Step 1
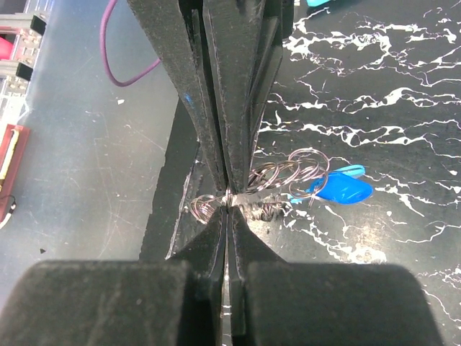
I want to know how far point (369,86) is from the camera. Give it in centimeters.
39.3 centimetres
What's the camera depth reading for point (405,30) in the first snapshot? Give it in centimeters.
38.9 centimetres
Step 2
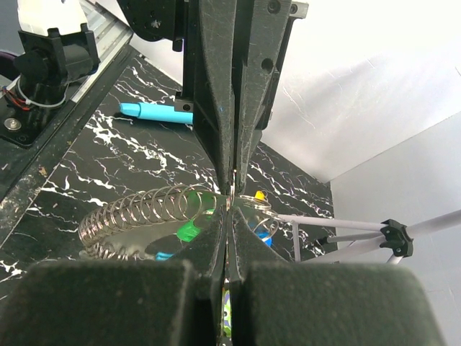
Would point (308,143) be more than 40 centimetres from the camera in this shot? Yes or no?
yes
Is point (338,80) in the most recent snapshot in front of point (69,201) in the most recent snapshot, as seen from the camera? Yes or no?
no
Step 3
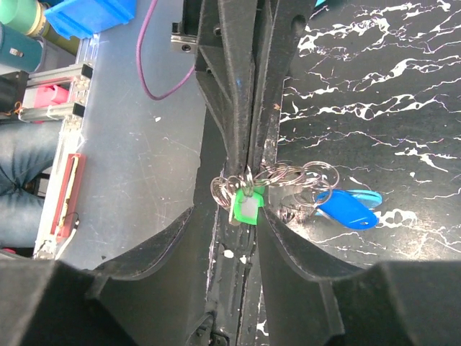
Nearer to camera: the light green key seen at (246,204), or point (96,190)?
the light green key seen at (246,204)
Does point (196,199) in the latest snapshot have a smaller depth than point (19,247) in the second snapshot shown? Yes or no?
no
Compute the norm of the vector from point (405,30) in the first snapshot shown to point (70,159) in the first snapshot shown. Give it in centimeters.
60.1 centimetres
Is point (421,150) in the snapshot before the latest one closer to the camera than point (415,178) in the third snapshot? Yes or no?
no
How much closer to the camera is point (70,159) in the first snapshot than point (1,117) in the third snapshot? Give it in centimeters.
30.5 centimetres
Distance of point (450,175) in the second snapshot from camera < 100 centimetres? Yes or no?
yes
